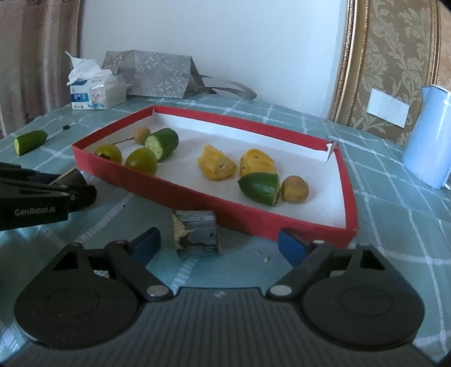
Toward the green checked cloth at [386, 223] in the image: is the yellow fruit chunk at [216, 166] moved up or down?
down
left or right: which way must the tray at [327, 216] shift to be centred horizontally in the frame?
left
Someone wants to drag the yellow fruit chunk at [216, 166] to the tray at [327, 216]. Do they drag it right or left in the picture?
right
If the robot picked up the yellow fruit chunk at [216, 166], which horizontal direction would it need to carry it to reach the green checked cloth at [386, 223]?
right
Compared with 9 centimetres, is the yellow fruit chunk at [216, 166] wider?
no
